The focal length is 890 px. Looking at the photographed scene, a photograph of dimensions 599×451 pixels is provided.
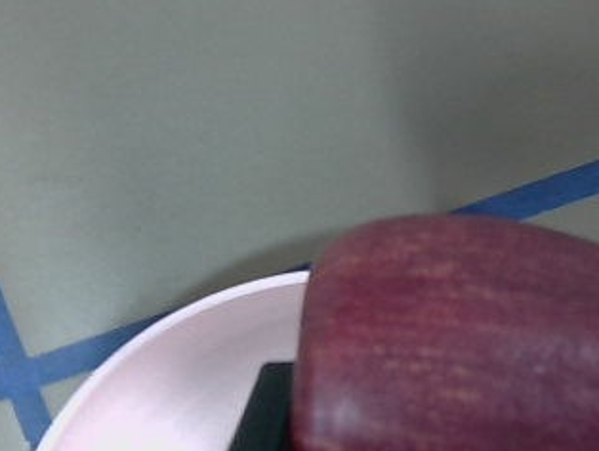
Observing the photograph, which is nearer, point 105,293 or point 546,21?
point 546,21

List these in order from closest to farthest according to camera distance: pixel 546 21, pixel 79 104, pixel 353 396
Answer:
pixel 353 396, pixel 546 21, pixel 79 104

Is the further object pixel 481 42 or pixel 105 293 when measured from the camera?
pixel 105 293

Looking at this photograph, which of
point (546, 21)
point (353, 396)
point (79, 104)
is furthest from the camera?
point (79, 104)

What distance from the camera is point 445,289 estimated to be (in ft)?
0.421

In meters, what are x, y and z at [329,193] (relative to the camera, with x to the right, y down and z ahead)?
(0.009, -0.009, 0.269)

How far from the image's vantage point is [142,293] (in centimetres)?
28.1

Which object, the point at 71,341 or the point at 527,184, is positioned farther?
the point at 71,341

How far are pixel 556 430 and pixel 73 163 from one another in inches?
7.69

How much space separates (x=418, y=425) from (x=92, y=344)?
184 millimetres

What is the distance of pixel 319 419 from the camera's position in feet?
0.405

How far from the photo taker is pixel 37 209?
28.1 cm

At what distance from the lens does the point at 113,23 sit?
269 millimetres

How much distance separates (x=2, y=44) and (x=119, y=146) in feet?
0.145

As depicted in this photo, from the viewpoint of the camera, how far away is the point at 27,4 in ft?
0.892

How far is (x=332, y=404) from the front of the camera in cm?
12.3

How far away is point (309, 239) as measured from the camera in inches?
10.71

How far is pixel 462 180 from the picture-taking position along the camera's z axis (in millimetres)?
263

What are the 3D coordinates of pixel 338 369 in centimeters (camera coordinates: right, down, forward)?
(0.6, 2.0, 12.5)

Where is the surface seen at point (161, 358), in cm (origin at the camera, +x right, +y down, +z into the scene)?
(-3.8, 3.7, 26.3)

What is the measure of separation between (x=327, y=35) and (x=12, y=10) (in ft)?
0.301

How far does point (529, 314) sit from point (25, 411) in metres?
0.208
